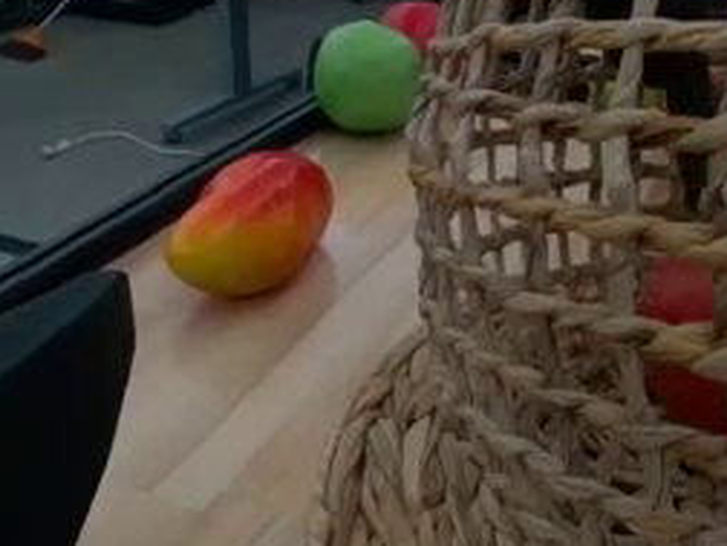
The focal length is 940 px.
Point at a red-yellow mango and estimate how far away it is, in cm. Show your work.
Location: (249, 221)
Edge pixels: (212, 184), (298, 269)
Apparent size = sqrt((298 - 212)^2 + (269 - 184)^2) = 121 px
Physical size: about 6.0 cm
Depth = focal length * physical size / apparent size = 940 * 6.0 / 121 = 46.6 cm
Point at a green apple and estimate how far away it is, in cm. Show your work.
Location: (367, 76)
Edge pixels: (366, 21), (366, 134)
Apparent size = 134 - 21 = 113 px
Physical size: about 7.7 cm
Depth = focal length * physical size / apparent size = 940 * 7.7 / 113 = 64.1 cm
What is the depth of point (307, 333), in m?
0.426
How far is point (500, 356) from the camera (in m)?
0.200
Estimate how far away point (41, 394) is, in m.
0.082
